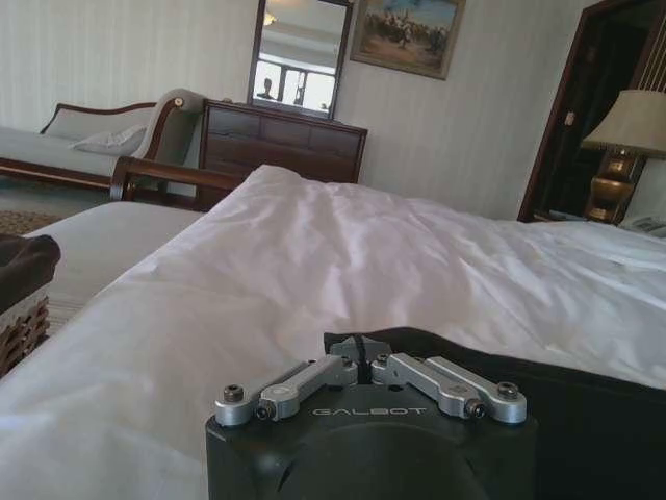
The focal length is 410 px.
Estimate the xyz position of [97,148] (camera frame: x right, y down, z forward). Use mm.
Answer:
(-1536, -694, 2639)

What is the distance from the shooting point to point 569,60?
10.600ft

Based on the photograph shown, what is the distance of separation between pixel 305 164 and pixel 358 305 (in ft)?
8.50

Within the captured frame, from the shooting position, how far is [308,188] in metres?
1.30

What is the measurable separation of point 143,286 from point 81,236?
2.646 feet

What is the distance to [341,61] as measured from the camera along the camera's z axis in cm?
317.4

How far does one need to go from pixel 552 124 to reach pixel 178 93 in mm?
2866

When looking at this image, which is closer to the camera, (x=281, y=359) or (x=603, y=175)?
(x=281, y=359)

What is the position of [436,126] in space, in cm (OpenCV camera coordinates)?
(84.7, -107.5, 341.2)

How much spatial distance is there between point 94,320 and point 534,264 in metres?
0.81

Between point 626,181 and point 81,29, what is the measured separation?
3798 millimetres

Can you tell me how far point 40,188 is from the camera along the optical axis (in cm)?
305.3

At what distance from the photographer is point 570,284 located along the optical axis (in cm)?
70.3

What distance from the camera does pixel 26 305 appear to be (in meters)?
0.32

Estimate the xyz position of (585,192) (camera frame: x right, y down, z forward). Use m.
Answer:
(2.103, -0.534, 3.427)

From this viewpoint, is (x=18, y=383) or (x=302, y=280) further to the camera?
(x=302, y=280)

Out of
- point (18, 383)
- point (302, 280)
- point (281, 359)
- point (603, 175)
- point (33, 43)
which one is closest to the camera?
point (18, 383)

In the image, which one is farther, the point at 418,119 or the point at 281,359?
the point at 418,119

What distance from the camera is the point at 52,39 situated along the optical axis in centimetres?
301.5

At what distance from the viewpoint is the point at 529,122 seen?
3445 millimetres

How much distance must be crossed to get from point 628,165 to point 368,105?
6.103ft

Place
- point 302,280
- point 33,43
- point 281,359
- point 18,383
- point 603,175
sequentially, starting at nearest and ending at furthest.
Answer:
point 18,383
point 281,359
point 302,280
point 603,175
point 33,43

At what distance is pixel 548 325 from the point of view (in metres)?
0.55
